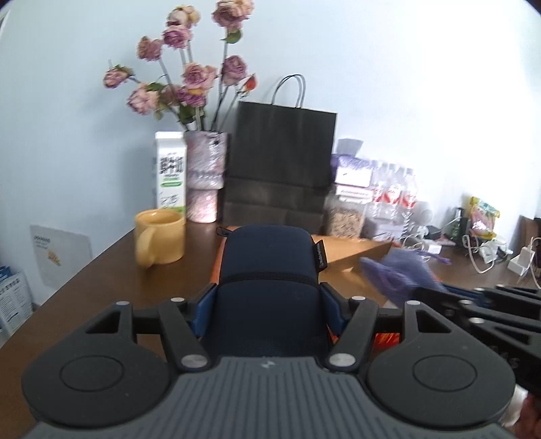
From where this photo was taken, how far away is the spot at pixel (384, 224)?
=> The spot at pixel (384, 224) sits about 63.4cm away.
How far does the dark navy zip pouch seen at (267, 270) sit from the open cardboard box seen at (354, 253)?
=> ~37.2cm
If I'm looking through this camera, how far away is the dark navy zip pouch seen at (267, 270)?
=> It's about 14.0cm away.
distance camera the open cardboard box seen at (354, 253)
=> It's 47.0cm away.
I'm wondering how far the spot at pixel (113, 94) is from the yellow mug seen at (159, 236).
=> Around 60.8cm, point to point.
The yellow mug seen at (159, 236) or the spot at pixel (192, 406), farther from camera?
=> That would be the yellow mug seen at (159, 236).
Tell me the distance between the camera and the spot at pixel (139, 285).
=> About 35.1cm.
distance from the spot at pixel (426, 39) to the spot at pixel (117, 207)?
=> Around 122.7cm, point to point.
